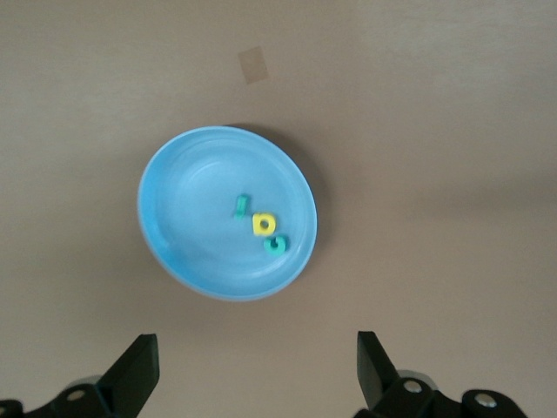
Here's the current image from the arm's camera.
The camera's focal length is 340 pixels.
Range to the blue plate seen at (174, 252) in meters? Answer: 0.396 m
Are the camera and the spot at (122, 307) separated by more than 0.3 m? Answer: yes
Give me the range from the camera to the spot at (290, 374). Give it in meters. Answer: 0.450 m
Is it the spot at (202, 295) or the spot at (359, 225) that's closer to the camera? Answer: the spot at (359, 225)
how far away is the spot at (528, 394) from the camera in this shot
Give it in meters. Answer: 0.402 m
Tell me how far into the scene the spot at (189, 203) sits, measured from the camera. Give it in meters. Answer: 0.381 m
What's the depth of the spot at (338, 238) in this frame in meters? Answer: 0.371 m
Calculate the distance from the spot at (189, 203) to the blue plate seen at (174, 252). Give it in meters. Answer: 0.063 m
